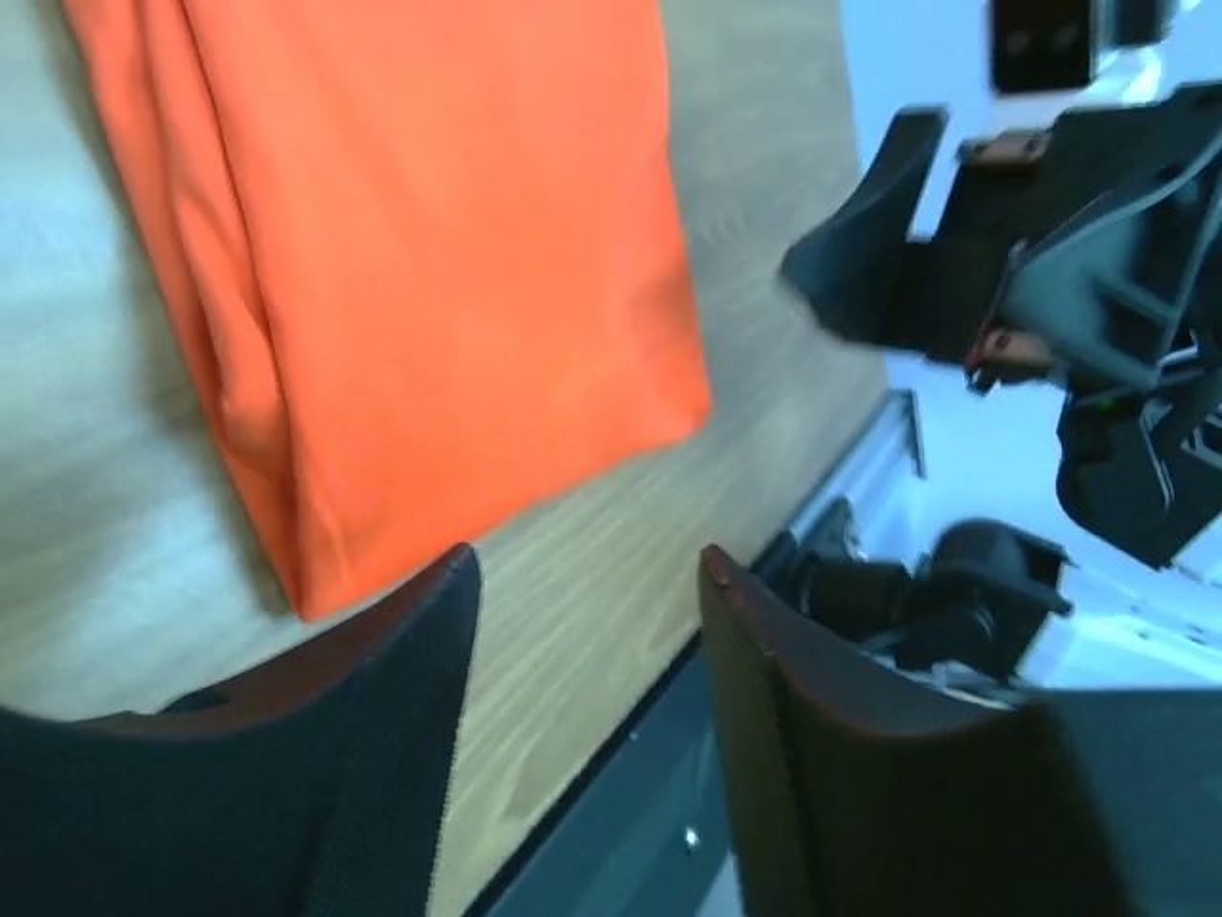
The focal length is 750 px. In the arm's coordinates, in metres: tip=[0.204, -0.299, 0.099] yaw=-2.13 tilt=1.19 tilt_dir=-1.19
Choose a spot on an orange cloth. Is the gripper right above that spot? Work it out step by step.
Orange cloth: at (405, 209)
Spot straight below the gripper: (329, 534)
Gap right in the image ≈ 0.036 m
Gap up in the image ≈ 0.097 m
Image right, in the arm's axes = (cos(yaw), sin(yaw)) = (cos(-2.13), sin(-2.13)) = (-0.531, -0.848)
Image up, in the arm's axes = (-sin(yaw), cos(yaw)) = (0.848, -0.531)
Move = gap right × image right + gap up × image up = 0.036 × (-0.531, -0.848) + 0.097 × (0.848, -0.531) = (0.063, -0.082) m
New position = tip + move = (0.204, -0.299) + (0.063, -0.082) = (0.267, -0.381) m
Length of the move = √(0.063² + (-0.082)²) = 0.103 m
Lined up (within 0.02 m)? 0.103 ≥ 0.02, so no
